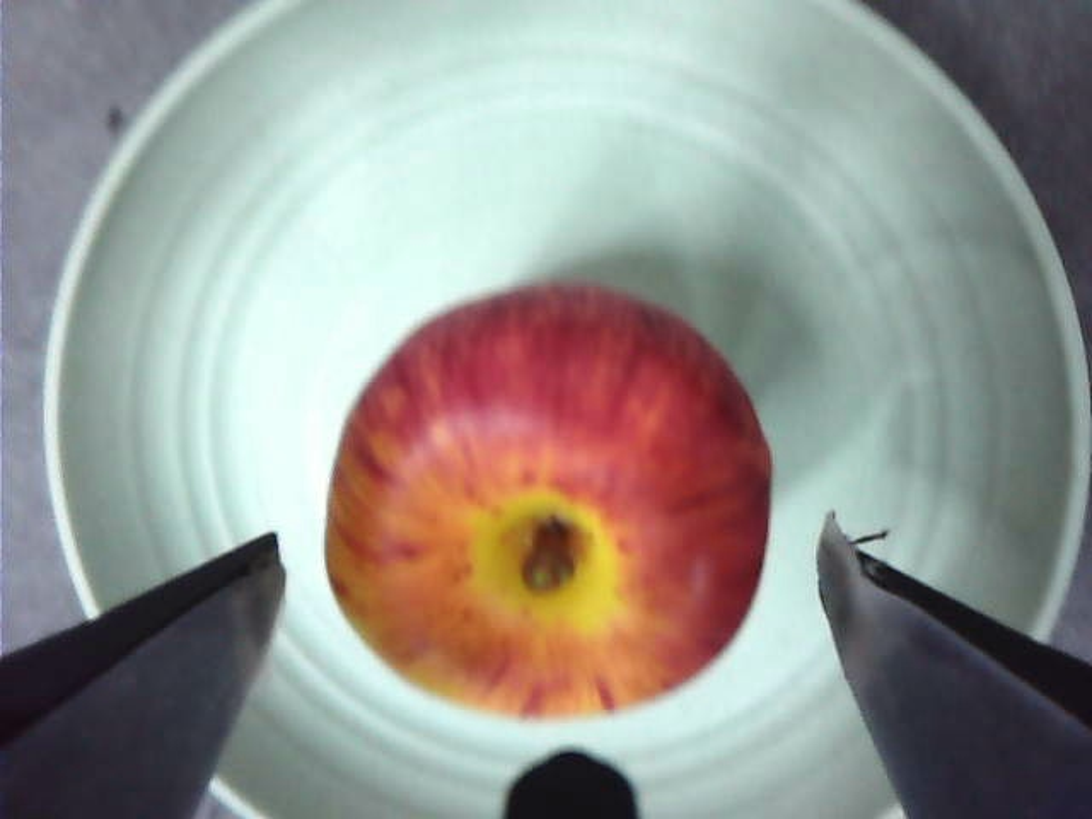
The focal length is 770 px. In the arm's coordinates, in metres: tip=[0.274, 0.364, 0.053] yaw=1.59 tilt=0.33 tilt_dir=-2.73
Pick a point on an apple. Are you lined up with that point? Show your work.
Apple: pixel (548, 521)
Spot straight below the gripper: (558, 555)
Error right in the picture ≈ 0.002 m
Error up in the picture ≈ 0.011 m
Picture right, in the arm's axes = (cos(yaw), sin(yaw)) = (cos(1.59), sin(1.59)) = (-0.019, 1.000)
Picture up, in the arm's axes = (-sin(yaw), cos(yaw)) = (-1.000, -0.019)
Move = error right × picture right + error up × picture up = 0.002 × (-0.019, 1.000) + 0.011 × (-1.000, -0.019) = (-0.011, 0.002) m
Target = tip + move = (0.274, 0.364) + (-0.011, 0.002) = (0.263, 0.366) m
Distance to move = √((-0.011)² + 0.002²) = 0.011 m
Lined up (within 0.02 m)? 0.011 < 0.02, so yes
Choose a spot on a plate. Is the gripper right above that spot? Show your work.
Plate: pixel (760, 166)
Spot straight below the gripper: (558, 555)
Error right in the picture ≈ 0.035 m
Error up in the picture ≈ 0.072 m
Picture right, in the arm's axes = (cos(yaw), sin(yaw)) = (cos(1.59), sin(1.59)) = (-0.019, 1.000)
Picture up, in the arm's axes = (-sin(yaw), cos(yaw)) = (-1.000, -0.019)
Move = error right × picture right + error up × picture up = 0.035 × (-0.019, 1.000) + 0.072 × (-1.000, -0.019) = (-0.073, 0.034) m
Target = tip + move = (0.274, 0.364) + (-0.073, 0.034) = (0.201, 0.398) m
Distance to move = √((-0.073)² + 0.034²) = 0.081 m
Lined up (within 0.02 m)? 0.081 ≥ 0.02, so no
